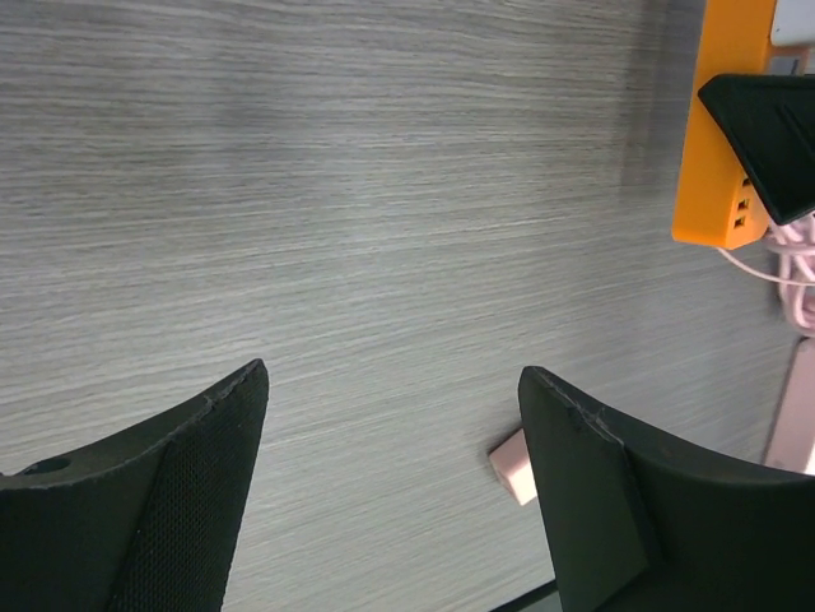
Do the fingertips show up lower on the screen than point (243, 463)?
No.
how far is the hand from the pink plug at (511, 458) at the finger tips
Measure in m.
0.214m.
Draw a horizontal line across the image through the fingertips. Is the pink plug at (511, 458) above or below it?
Below.
